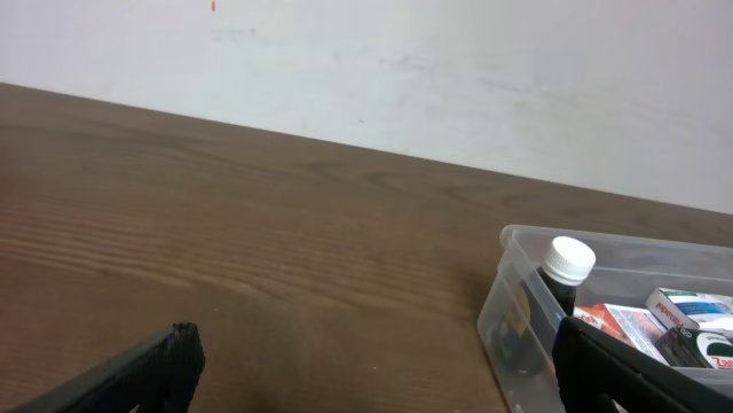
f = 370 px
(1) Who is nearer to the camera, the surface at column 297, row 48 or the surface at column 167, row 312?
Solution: The surface at column 167, row 312
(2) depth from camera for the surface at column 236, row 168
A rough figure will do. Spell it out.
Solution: Forty-nine centimetres
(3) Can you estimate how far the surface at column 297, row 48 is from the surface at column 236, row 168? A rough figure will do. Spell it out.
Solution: Twenty centimetres
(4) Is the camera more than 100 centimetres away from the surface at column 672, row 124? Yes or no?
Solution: No
